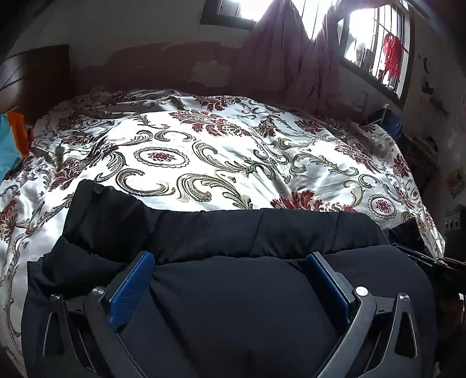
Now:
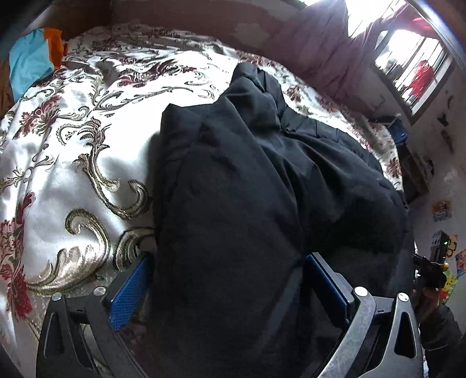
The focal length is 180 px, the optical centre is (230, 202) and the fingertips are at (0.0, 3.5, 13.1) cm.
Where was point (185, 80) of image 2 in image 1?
[98, 173]
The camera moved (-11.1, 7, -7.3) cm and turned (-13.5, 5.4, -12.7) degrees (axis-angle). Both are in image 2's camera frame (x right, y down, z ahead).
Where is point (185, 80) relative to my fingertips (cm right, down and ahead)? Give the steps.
In image 1: (98, 173)
Lens distortion: too large to triangulate
Estimated depth: about 23.2 cm
Right of the camera: about -7.1 cm
Down from the camera: about -19.4 cm
Offset = (right, down, depth) - fingertips = (-7.1, -19.4, 23.2) - (0.0, 3.5, 13.1) = (-7.1, -22.9, 10.1) cm
Between the fingers? no
